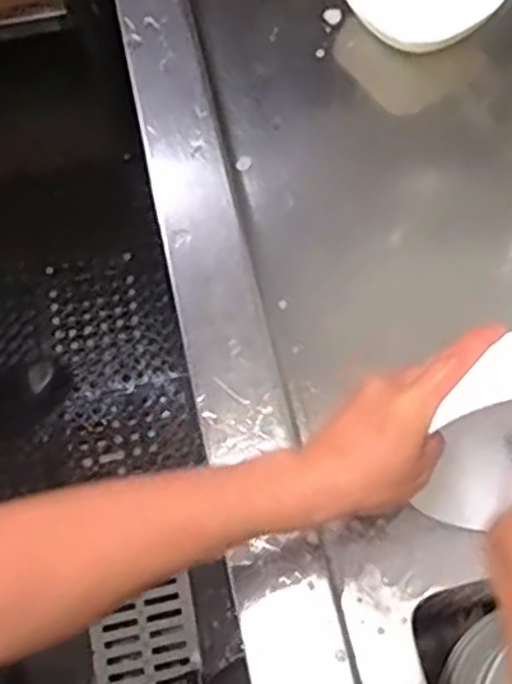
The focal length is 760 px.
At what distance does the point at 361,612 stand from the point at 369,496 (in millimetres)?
153

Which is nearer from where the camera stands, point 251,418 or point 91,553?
point 91,553

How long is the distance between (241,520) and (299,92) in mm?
512

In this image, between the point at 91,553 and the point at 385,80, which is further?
the point at 385,80

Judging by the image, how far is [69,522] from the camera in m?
0.413

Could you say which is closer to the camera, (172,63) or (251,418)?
(251,418)

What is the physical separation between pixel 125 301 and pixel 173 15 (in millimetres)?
921

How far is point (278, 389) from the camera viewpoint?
0.618 meters

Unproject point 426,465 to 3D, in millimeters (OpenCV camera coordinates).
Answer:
(108, 79, 468)

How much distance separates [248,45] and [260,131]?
0.103 m

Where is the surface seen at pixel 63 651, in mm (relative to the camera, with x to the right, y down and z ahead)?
(-438, 709, 1705)

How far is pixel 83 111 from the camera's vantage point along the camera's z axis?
191.6 centimetres

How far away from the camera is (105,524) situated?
417 mm

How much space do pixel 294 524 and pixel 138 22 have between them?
57.8cm

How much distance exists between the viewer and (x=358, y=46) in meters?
0.820

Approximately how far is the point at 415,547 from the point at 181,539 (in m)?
0.234

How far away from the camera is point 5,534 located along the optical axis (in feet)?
1.316

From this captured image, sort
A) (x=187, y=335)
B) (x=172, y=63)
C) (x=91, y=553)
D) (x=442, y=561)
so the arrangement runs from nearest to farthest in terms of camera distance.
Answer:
(x=91, y=553) < (x=442, y=561) < (x=187, y=335) < (x=172, y=63)

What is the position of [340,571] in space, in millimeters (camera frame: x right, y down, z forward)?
(67, 182, 580)

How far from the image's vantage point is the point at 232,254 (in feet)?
2.234

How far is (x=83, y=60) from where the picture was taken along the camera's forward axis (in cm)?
183.3

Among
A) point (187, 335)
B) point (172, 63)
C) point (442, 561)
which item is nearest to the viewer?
point (442, 561)

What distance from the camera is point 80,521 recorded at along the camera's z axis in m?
0.415
